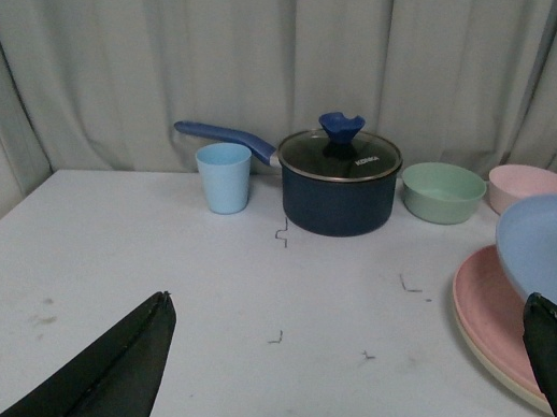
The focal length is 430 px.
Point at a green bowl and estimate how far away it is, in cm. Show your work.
Position in the image: (438, 200)
Endpoints: (404, 193), (484, 193)
Apparent span = 484 - 404 = 80 px
Physical span ≈ 11.4 cm
Depth = focal length * physical span / apparent span = 430 * 11.4 / 80 = 61.3 cm
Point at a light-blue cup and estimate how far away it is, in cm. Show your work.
Position in the image: (223, 162)
Endpoints: (223, 143), (223, 213)
Apparent span = 213 - 143 = 70 px
Physical span ≈ 10.3 cm
Depth = focal length * physical span / apparent span = 430 * 10.3 / 70 = 63.3 cm
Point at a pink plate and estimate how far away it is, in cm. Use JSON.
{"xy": [488, 306], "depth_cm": 44.3}
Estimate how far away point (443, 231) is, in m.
0.59
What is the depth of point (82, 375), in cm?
7.2
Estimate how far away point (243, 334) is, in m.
0.43
